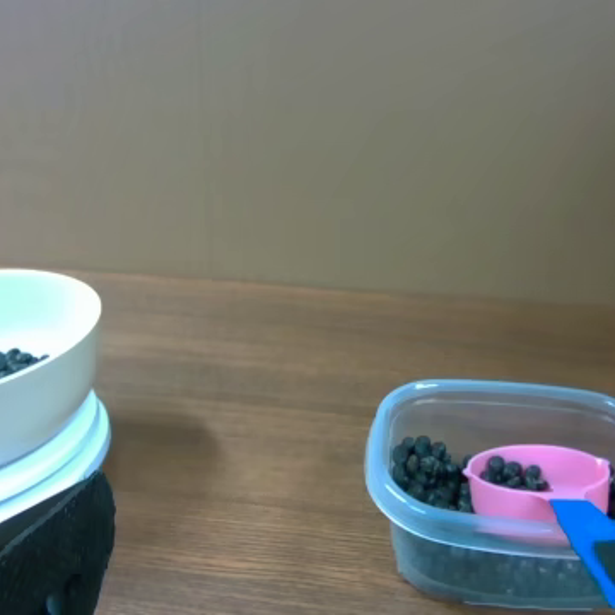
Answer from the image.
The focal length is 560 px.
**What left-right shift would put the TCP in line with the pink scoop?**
Best guess: 10.8 cm right.

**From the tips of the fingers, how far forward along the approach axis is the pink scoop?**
About 17.9 cm along the axis.

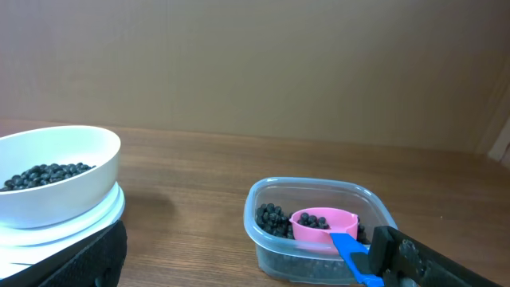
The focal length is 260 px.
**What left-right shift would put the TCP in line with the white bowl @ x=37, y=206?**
Best guess: 21.6 cm left.

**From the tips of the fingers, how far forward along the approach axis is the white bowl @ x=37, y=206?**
About 13.3 cm along the axis.

